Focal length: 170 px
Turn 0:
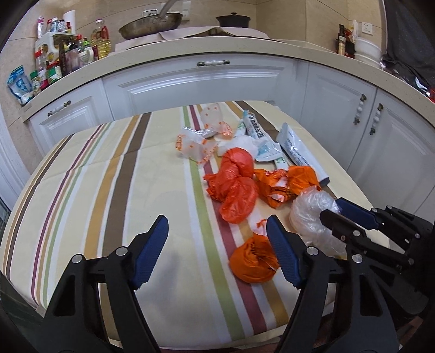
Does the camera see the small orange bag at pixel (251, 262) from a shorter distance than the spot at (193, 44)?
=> yes
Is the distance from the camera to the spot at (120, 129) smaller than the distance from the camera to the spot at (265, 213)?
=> no
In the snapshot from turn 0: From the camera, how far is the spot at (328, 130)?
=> Close to 22.6 in.
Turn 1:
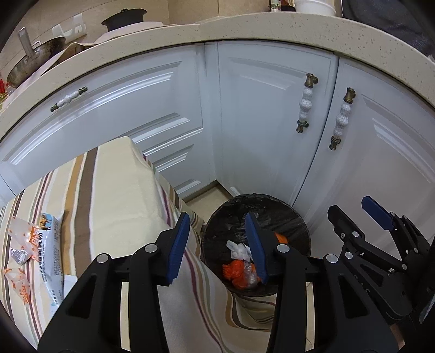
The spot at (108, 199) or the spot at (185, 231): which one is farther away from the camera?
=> The spot at (108, 199) sits farther back.
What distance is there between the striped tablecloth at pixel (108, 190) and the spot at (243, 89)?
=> 14.9 in
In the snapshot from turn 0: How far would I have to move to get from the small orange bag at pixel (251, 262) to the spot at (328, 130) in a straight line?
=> Straight line: 27.0 in.
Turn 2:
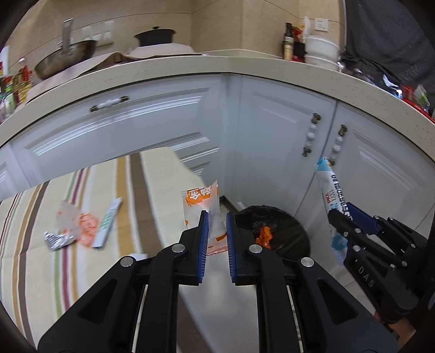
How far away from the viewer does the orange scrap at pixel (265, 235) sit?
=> Looks like 19.8 in.
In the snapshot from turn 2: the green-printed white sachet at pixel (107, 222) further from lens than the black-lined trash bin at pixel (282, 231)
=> no
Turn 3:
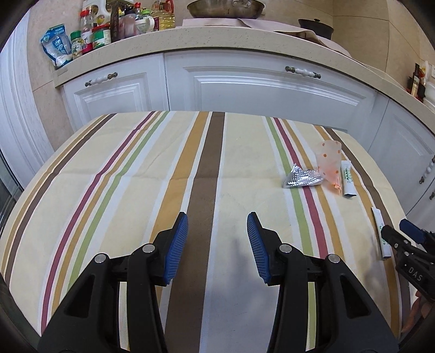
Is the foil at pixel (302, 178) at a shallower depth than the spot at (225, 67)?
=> yes
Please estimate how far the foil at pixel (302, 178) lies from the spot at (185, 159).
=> roughly 6.6 in
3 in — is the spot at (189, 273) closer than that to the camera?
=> no
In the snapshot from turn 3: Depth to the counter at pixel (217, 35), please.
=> Its depth is about 11.9 in.
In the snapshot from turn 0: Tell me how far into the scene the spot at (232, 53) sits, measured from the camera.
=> That's 19.1 in.
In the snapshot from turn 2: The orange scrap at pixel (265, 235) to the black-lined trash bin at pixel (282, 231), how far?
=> The distance is about 2.3 in.
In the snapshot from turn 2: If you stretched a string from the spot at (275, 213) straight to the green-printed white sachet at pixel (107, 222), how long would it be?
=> 19.1 in
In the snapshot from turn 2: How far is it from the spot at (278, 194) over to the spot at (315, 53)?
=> 26.1 in
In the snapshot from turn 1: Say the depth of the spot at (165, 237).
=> Maybe 3.6 in.
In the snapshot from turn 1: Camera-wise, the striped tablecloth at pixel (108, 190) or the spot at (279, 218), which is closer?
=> The striped tablecloth at pixel (108, 190) is closest.
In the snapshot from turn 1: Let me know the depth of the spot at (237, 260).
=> 15.2 in, roughly.
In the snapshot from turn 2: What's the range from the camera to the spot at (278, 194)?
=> That's 21.8 in.
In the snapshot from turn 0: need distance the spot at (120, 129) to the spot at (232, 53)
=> About 17.7 in, straight-line.
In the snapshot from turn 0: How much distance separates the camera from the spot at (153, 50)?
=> It's roughly 15.2 in from the lens.
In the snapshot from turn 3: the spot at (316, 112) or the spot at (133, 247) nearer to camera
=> I'd say the spot at (133, 247).
